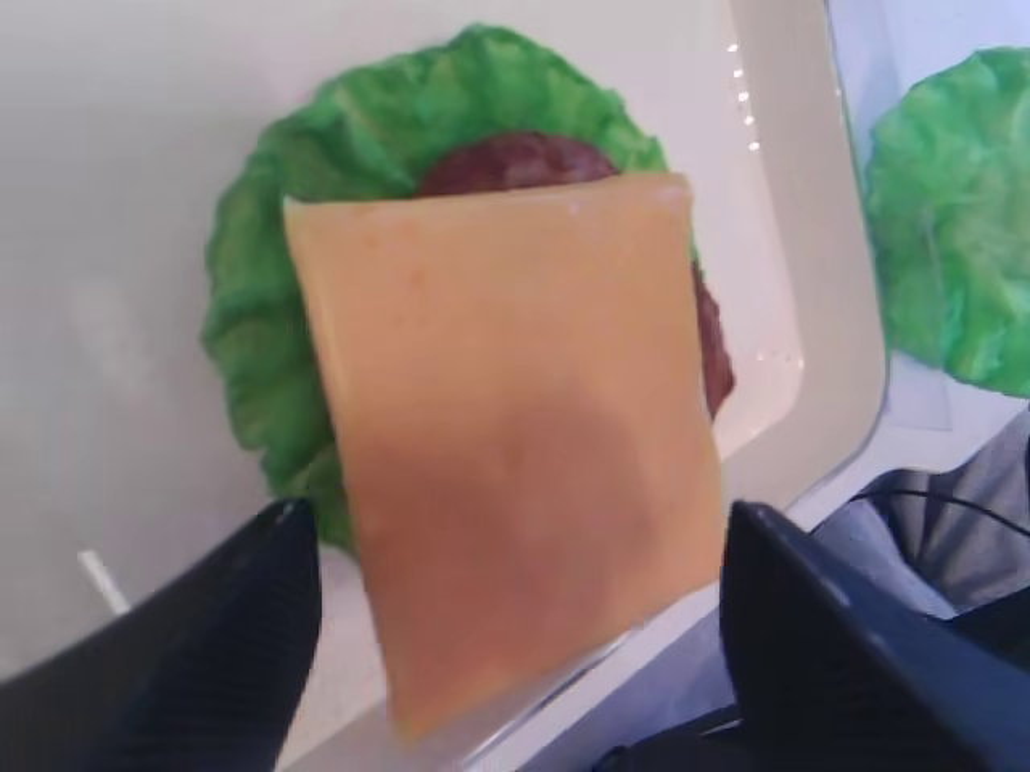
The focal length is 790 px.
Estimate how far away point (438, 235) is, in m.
0.128
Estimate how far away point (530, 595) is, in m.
0.143
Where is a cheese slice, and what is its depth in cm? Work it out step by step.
Location: (506, 336)
Edges: (486, 195), (538, 676)
Size in the image = √((538 − 486)² + (676 − 195)²) = 484 px
Real size ≈ 8.7 cm
Distance = focal length × real size / size in the image = 790 × 8.7 / 484 = 14.2 cm
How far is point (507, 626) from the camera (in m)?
0.140
